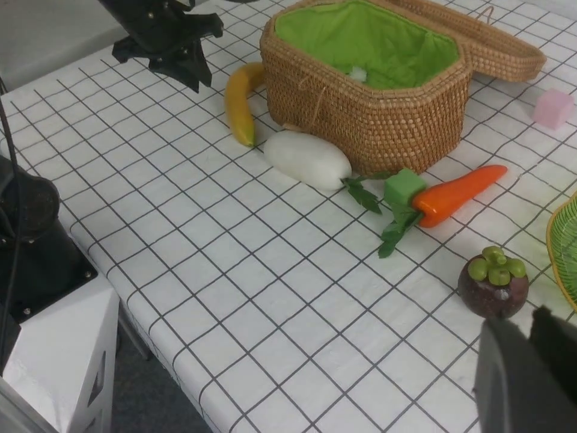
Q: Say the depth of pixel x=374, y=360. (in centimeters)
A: 51.7 cm
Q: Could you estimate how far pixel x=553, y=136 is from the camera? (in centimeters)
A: 70.7 cm
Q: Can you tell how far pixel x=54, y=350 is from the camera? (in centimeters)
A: 59.3 cm
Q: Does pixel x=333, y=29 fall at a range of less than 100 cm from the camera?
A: yes
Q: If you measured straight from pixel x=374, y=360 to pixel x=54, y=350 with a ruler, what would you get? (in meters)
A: 0.341 m
